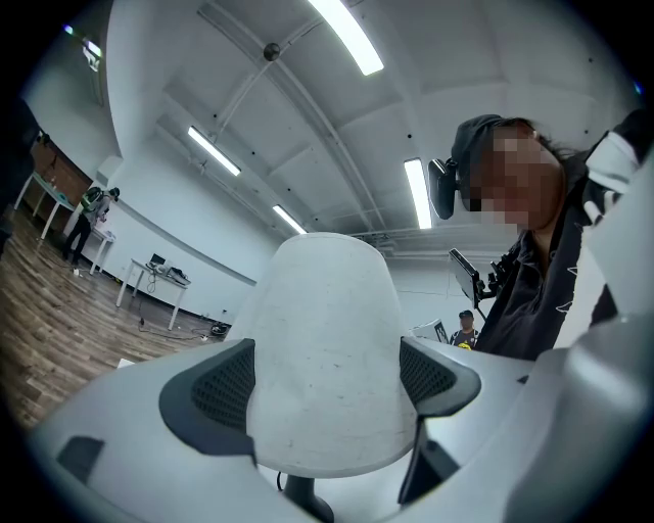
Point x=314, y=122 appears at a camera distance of 73.7 inches.
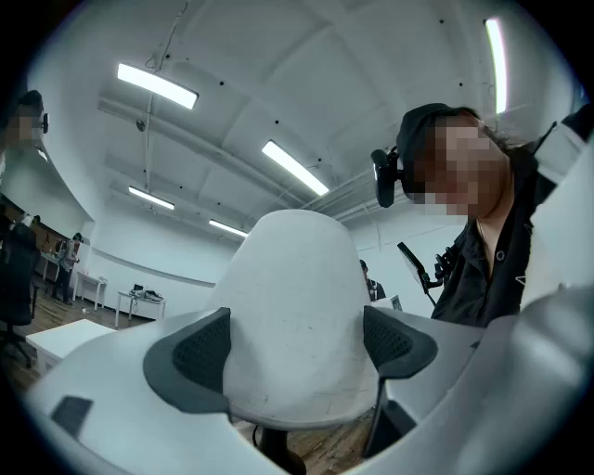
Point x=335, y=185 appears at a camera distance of 125.0 inches.
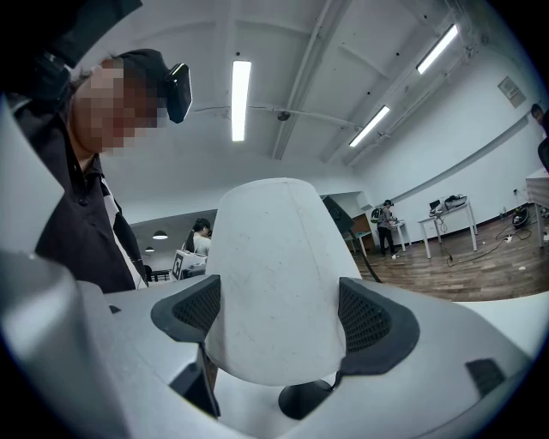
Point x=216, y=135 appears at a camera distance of 101.8 inches.
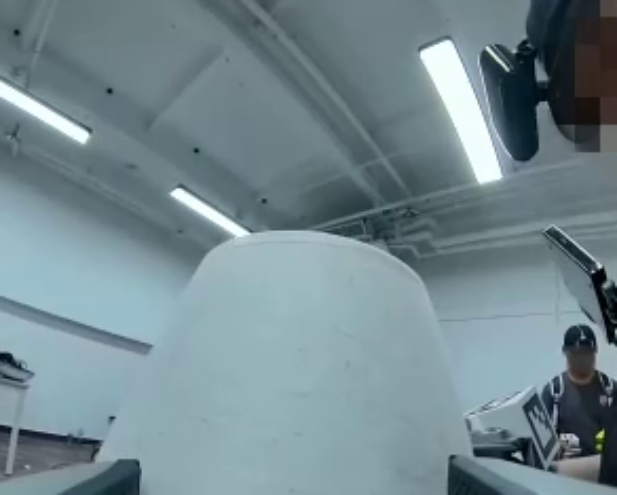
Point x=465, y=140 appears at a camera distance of 82.5 inches.
